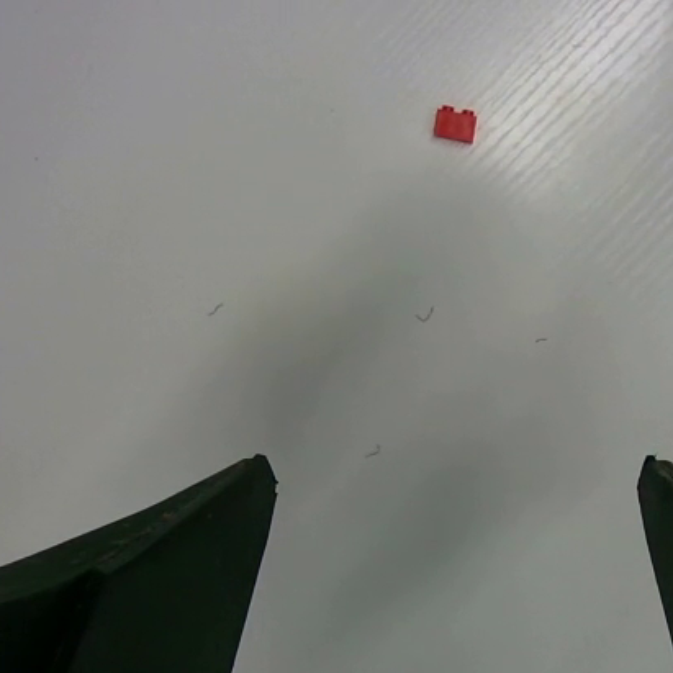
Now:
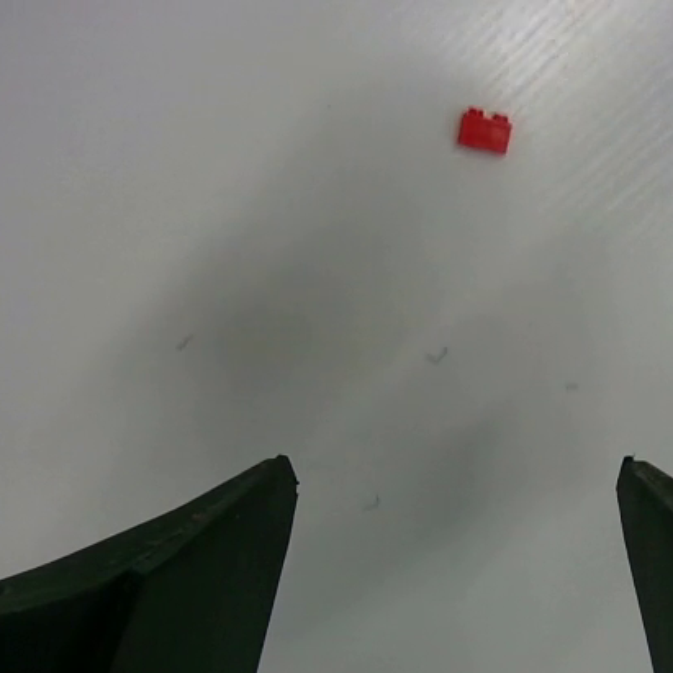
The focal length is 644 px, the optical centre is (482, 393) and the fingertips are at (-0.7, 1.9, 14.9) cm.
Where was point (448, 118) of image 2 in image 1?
[425, 116]
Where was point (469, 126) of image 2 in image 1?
[442, 121]
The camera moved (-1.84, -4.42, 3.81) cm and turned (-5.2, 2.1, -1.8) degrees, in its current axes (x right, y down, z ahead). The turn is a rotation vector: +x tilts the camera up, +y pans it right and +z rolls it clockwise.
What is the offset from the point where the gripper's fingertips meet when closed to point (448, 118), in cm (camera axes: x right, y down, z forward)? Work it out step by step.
Match in image 1: (425, 116)
Lens distortion: small
Without the rotation = (425, 116) rotated by (5.2, -2.1, 1.8) degrees = (408, 40)
Disparity in y = 40 - 118 = -78 px
Pixels from centre = 40 - 393 = -353 px
Depth = (focal length × move down - pixels from centre × move ahead) / disparity = (644 × (-4.42) - (-353) × 3.81) / (-78) = (-2846.48 - (-1344.93)) / (-78) = -1501.55 / (-78) = 19.3 cm
Right of the camera = (x - centre x) × depth / focal length = (448 - 482) × 19.3 / 644 = -1.0 cm
Down from the camera = (y - centre y) × depth / focal length = (118 - 393) × 19.3 / 644 = -8.2 cm
Offset = (right, down, depth) - fingertips = (-1.0, -8.2, 19.3) - (-0.7, 1.9, 14.9) = (-0.3, -10.1, 4.4) cm
Would closing now pinch that exact spot? no
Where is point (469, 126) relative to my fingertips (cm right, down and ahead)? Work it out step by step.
Match in image 1: (442, 121)
Lens distortion: small
Without the rotation = (442, 121) rotated by (5.2, -2.1, 1.8) degrees = (426, 47)
Disparity in y = 47 - 126 = -79 px
Pixels from centre = 47 - 393 = -346 px
Depth = (focal length × move down - pixels from centre × move ahead) / disparity = (644 × (-4.42) - (-346) × 3.81) / (-79) = (-2846.48 - (-1318.26)) / (-79) = -1528.22 / (-79) = 19.3 cm
Right of the camera = (x - centre x) × depth / focal length = (469 - 482) × 19.3 / 644 = -0.4 cm
Down from the camera = (y - centre y) × depth / focal length = (126 - 393) × 19.3 / 644 = -8.0 cm
Offset = (right, down, depth) - fingertips = (-0.4, -8.0, 19.3) - (-0.7, 1.9, 14.9) = (0.3, -9.9, 4.4) cm
Would closing now pinch that exact spot? no
